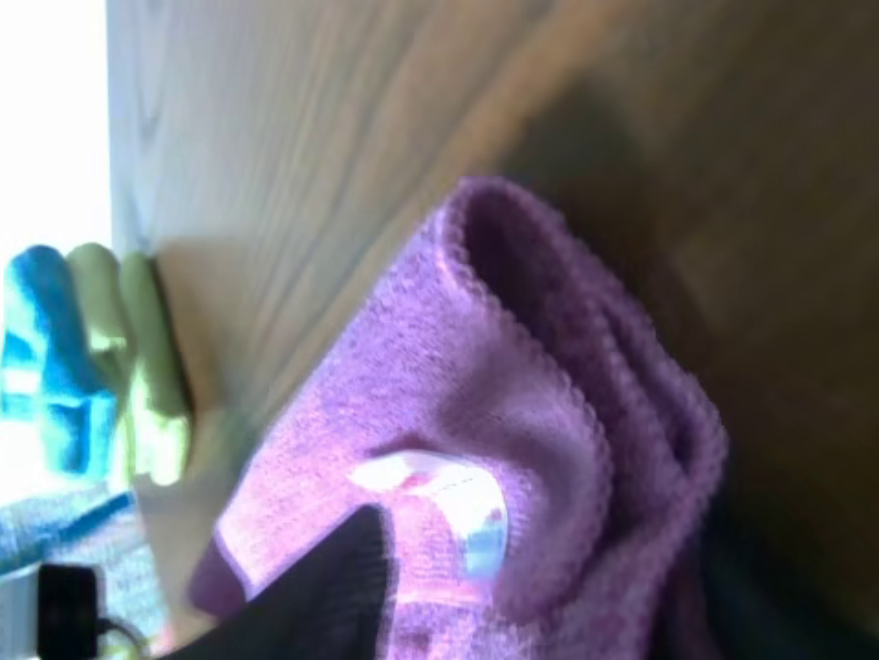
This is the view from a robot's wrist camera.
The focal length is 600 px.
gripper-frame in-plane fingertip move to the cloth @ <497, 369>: left 4 mm; up 25 mm
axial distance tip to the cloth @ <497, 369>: 12 mm
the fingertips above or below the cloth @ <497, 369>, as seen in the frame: below
